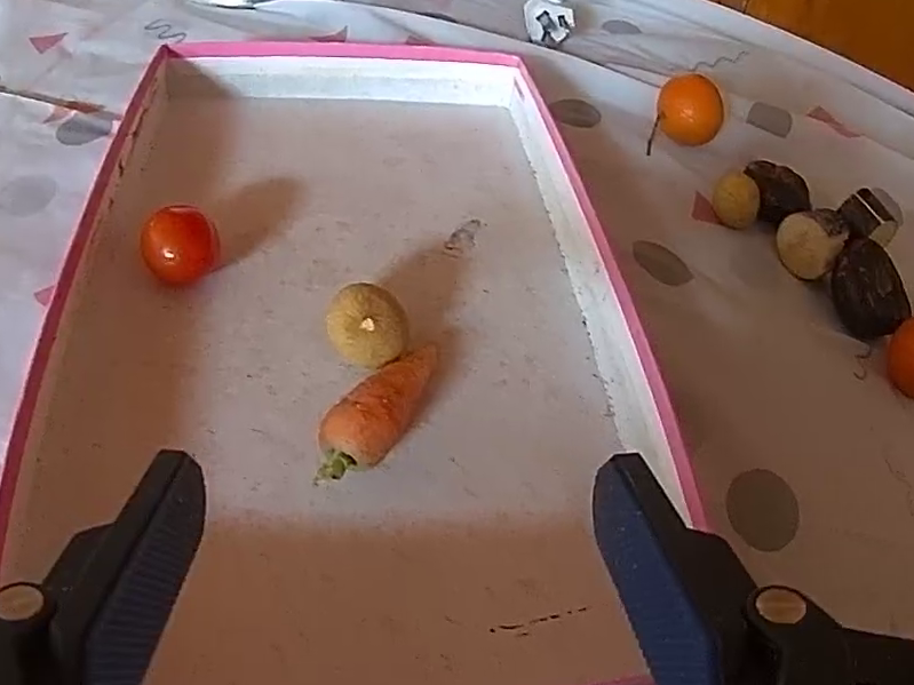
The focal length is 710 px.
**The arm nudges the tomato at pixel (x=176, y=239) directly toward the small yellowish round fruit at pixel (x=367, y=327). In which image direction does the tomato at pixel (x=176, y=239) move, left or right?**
right

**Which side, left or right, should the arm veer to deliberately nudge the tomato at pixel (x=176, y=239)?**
left

